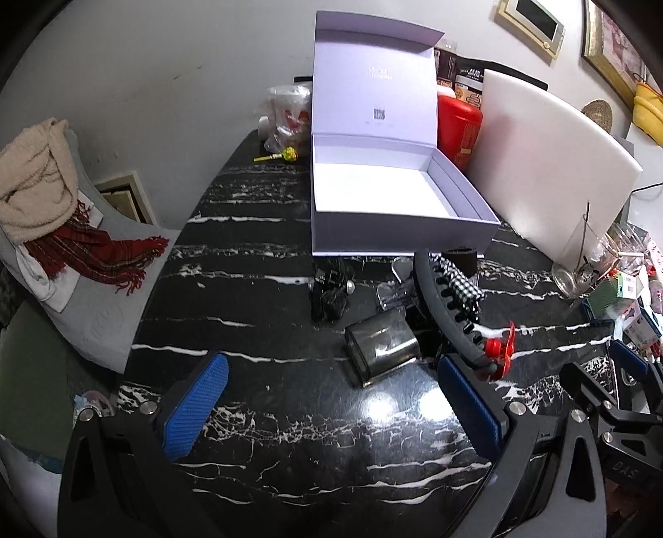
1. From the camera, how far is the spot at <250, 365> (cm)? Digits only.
19.4
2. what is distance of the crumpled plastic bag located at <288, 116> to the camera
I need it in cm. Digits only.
36.5
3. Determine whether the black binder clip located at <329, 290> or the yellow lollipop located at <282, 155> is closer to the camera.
black binder clip
